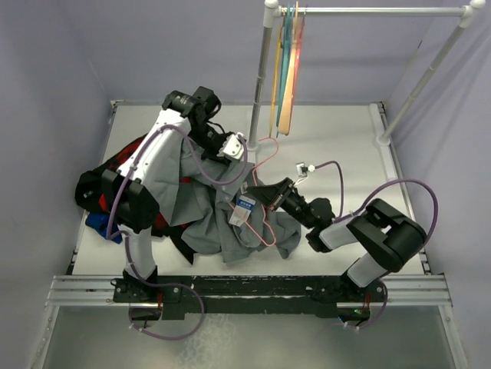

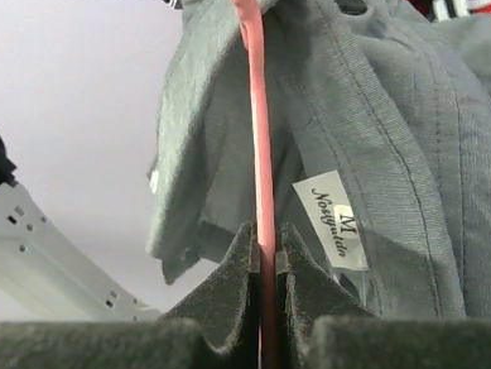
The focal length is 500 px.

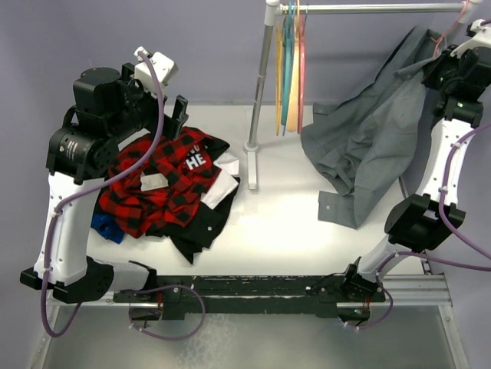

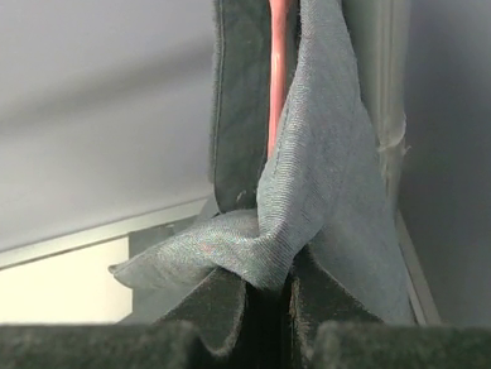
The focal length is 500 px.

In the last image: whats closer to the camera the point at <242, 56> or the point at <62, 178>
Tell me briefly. It's the point at <242, 56>.
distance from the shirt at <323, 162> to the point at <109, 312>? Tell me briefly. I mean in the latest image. roughly 0.539 meters
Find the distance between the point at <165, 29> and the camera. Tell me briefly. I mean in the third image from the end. About 0.690 meters.
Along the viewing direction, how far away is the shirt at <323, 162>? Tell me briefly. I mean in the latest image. It's roughly 0.120 meters from the lens.
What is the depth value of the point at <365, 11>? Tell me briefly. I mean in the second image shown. About 0.181 meters.
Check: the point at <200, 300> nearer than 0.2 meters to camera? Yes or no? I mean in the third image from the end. Yes.
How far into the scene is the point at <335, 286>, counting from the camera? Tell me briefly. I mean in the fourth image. 0.095 meters, roughly.
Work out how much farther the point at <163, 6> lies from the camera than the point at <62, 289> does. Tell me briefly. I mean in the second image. Estimated 0.275 meters.
